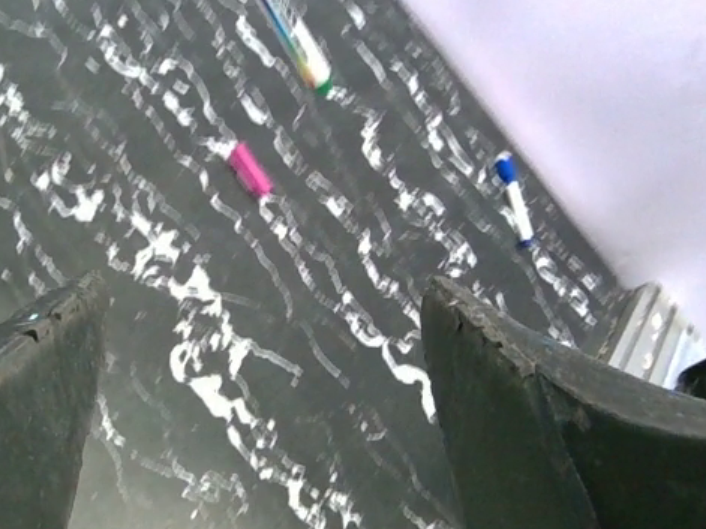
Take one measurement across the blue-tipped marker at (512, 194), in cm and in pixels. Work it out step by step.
Actual span: about 10.6 cm
Endpoints: (500, 154), (528, 246)
Span in pixels = sqrt((528 - 500)^2 + (246 - 154)^2) = 96 px
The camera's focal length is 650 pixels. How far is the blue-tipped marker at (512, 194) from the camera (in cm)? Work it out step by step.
Depth = focal length * actual span / span in pixels = 650 * 10.6 / 96 = 71.8 cm
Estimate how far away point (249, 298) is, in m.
0.427
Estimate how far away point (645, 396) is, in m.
0.079
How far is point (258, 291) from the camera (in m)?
0.433
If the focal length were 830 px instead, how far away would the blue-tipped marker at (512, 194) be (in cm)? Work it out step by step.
Depth = focal length * actual span / span in pixels = 830 * 10.6 / 96 = 91.6 cm
